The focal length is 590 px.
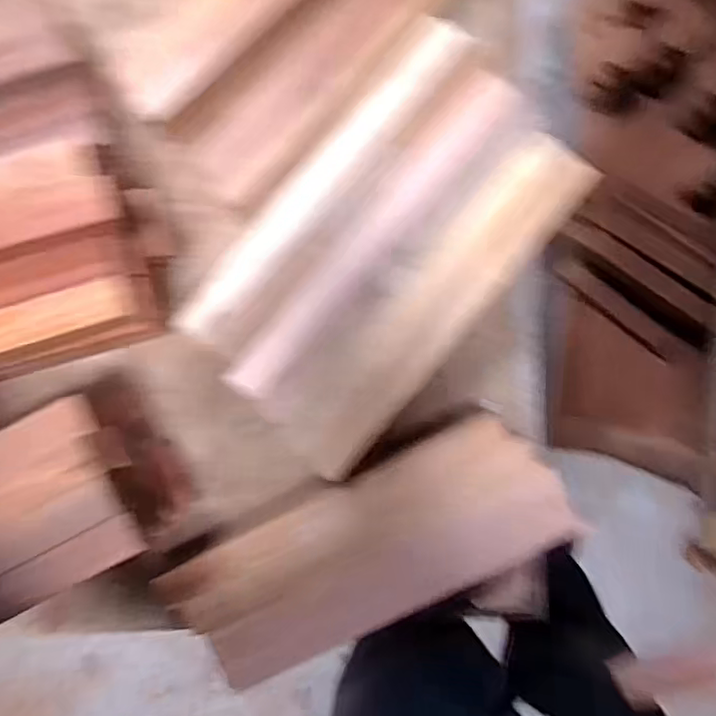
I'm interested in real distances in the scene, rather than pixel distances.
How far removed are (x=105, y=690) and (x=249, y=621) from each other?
1053 millimetres

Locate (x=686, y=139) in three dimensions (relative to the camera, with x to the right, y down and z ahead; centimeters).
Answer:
(56.1, -37.3, 101.3)

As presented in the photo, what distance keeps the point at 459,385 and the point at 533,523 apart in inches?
5.67

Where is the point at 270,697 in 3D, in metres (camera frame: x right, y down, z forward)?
(-0.186, 0.723, 1.264)

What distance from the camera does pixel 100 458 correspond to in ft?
1.371

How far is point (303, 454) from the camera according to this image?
47.4cm

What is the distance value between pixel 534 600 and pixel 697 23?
96.2cm

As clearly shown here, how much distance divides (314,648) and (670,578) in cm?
95.8

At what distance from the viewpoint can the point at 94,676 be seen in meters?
1.306

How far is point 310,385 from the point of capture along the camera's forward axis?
475mm

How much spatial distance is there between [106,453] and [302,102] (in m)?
0.349

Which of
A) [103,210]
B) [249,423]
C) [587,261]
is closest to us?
[103,210]

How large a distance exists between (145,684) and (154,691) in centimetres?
2.5

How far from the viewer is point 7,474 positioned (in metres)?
0.410

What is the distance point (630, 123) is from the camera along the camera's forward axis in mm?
1070

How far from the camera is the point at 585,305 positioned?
1.074m

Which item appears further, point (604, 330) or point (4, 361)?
point (604, 330)

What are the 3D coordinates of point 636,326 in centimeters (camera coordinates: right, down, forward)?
(47.2, -5.3, 100.6)

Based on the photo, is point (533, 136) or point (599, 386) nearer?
point (533, 136)

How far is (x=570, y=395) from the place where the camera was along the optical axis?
1122 millimetres

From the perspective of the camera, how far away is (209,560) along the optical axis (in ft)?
1.636

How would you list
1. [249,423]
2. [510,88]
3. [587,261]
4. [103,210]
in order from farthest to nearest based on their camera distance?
[587,261] > [249,423] > [510,88] > [103,210]
